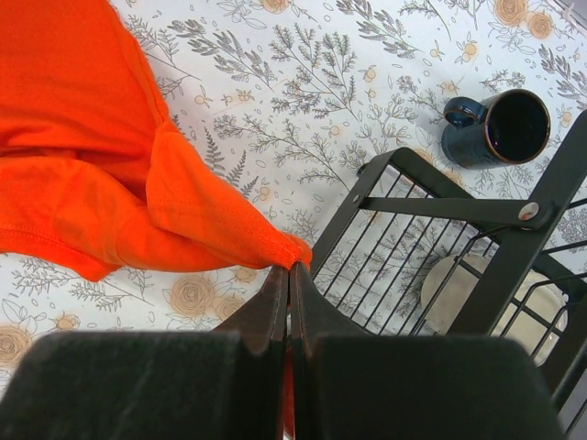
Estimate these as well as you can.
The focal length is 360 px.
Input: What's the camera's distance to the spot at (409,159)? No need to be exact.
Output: Somewhere near 313 millimetres.
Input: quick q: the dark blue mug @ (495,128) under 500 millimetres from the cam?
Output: yes
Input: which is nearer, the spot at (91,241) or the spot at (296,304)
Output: The spot at (296,304) is the nearer one.
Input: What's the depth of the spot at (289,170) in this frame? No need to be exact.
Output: I'd estimate 359 millimetres.
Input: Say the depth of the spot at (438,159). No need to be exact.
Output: I'd estimate 383 millimetres.
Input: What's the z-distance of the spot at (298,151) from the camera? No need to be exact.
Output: 359 millimetres.
